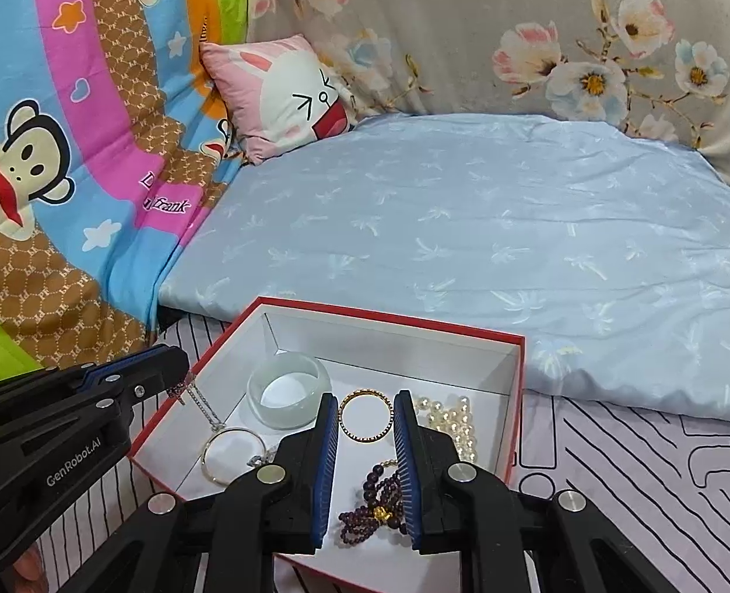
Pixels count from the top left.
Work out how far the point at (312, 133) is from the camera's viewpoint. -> ~84cm
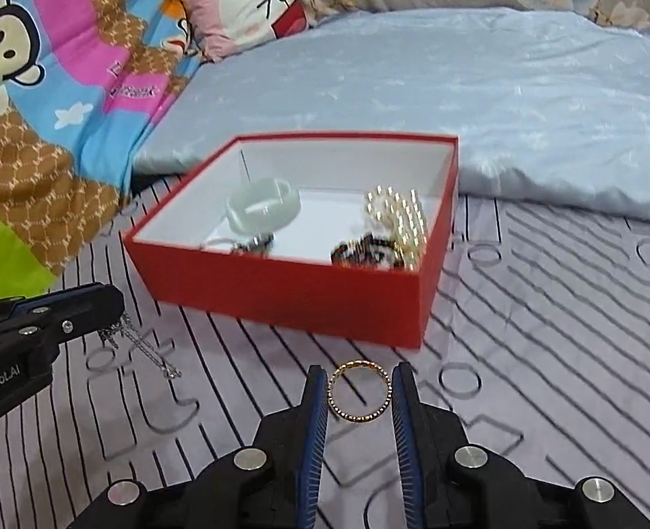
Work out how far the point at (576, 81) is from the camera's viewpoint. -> ~52cm
